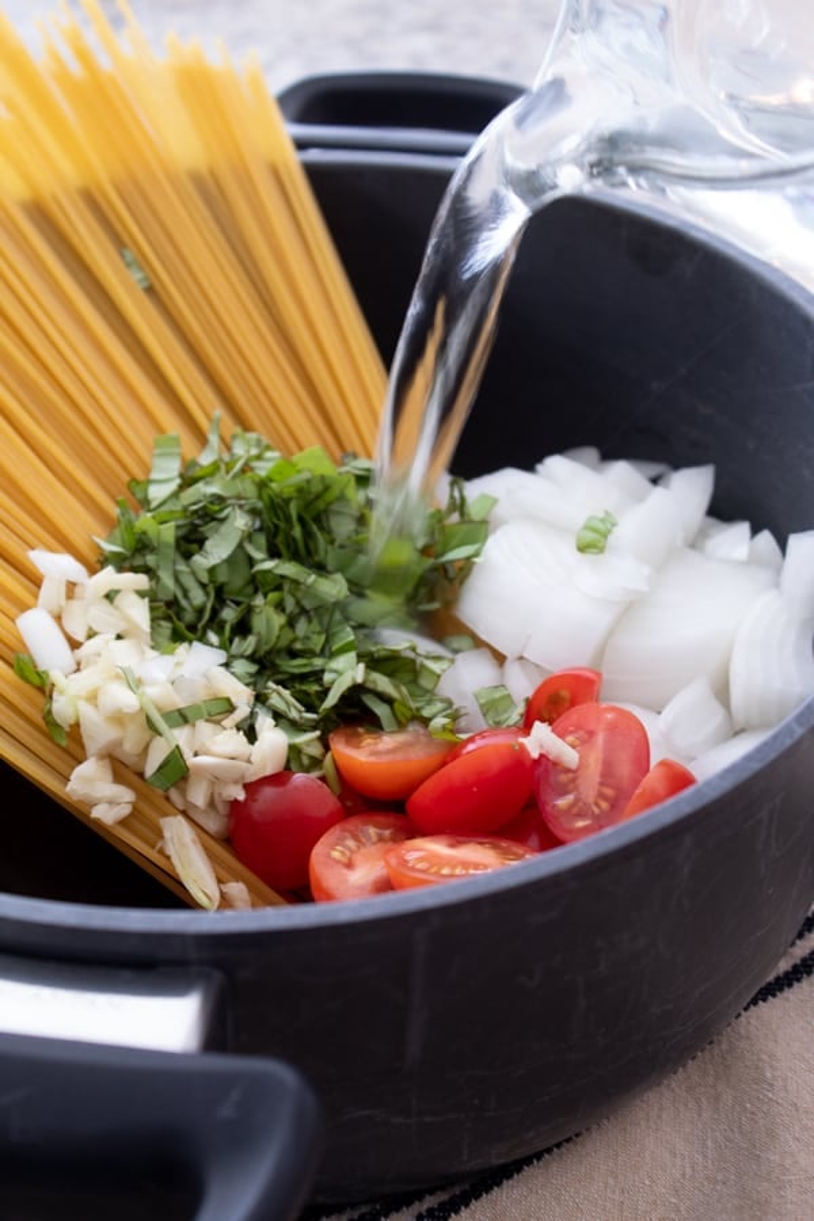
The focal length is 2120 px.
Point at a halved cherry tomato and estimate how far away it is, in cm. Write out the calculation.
Pixel: (449, 858)
Edge pixels: (387, 866), (535, 852)
Span in the image = √((535 - 387)² + (866 - 852)²) = 149 px
True span ≈ 3.2 cm
Distance = focal length · true span / span in the image = 2120 · 3.2 / 149 = 45.5 cm
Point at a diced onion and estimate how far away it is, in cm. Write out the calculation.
Pixel: (680, 628)
Edge pixels: (609, 699), (744, 563)
Span in the image = √((744 - 609)² + (699 - 563)²) = 192 px
True span ≈ 4.8 cm
Distance = focal length · true span / span in the image = 2120 · 4.8 / 192 = 53.0 cm
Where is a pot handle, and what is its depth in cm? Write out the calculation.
Pixel: (392, 110)
Edge pixels: (281, 110), (517, 97)
Span in the image = √((517 - 281)² + (110 - 97)²) = 236 px
True span ≈ 7.4 cm
Distance = focal length · true span / span in the image = 2120 · 7.4 / 236 = 66.5 cm
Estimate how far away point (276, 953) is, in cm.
38.0
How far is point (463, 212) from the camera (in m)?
0.521
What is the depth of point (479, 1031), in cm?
40.6
